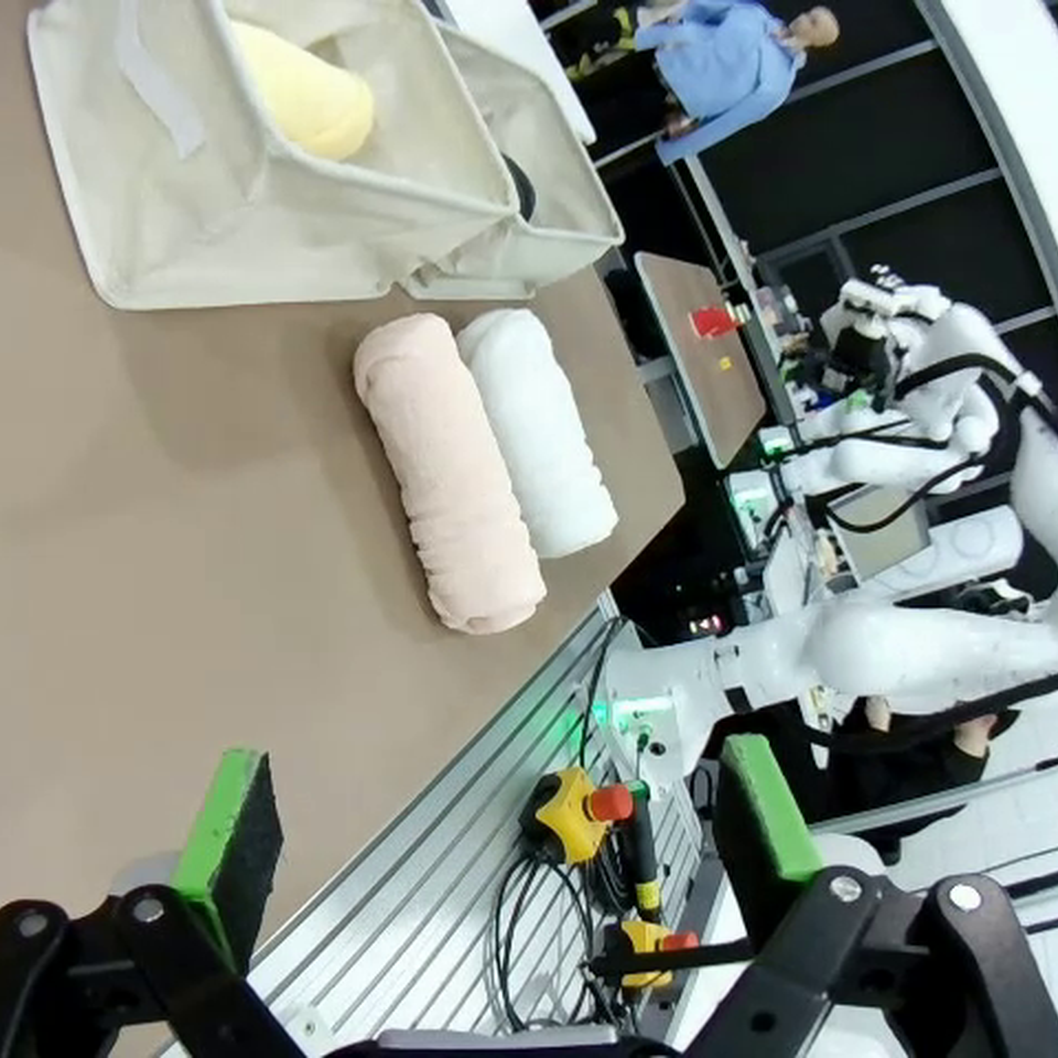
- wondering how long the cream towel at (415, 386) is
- 21.5cm.
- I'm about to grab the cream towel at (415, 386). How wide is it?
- 7.0cm.
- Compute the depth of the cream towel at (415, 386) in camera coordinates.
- 50.6cm.
